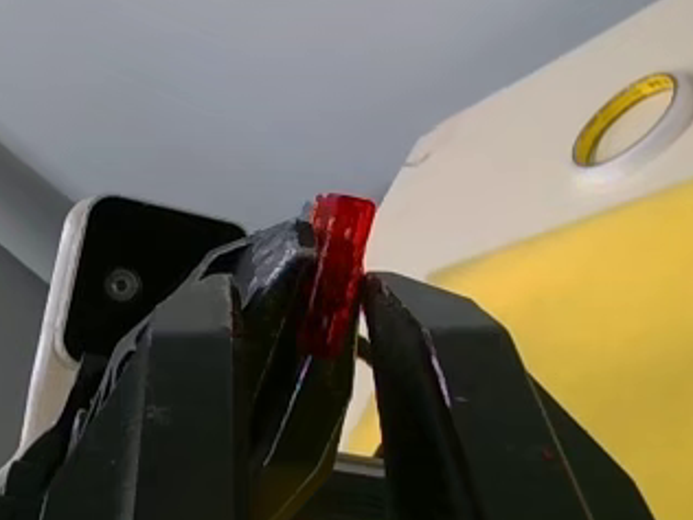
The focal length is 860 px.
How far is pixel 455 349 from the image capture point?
78 mm

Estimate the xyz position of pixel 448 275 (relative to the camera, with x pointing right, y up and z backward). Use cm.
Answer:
(7.0, -1.0, -62.8)

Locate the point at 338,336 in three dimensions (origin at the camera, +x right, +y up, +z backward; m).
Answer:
(-0.001, -0.009, -0.102)

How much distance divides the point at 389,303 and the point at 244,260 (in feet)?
0.083

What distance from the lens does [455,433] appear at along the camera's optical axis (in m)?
0.070

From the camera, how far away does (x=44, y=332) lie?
7.67 inches

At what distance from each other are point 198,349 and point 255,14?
85.5cm

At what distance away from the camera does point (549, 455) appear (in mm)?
70

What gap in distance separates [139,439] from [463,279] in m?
0.549

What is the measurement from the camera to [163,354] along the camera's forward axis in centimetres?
7.3

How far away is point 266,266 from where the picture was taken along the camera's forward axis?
4.00 inches

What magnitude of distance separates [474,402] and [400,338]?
0.055ft

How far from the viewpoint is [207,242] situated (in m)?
0.206

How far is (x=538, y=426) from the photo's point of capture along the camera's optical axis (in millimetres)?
72

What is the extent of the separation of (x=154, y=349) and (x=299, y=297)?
0.029 m

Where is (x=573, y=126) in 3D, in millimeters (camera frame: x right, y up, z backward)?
(160, 96, -639)

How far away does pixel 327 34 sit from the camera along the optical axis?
0.872m
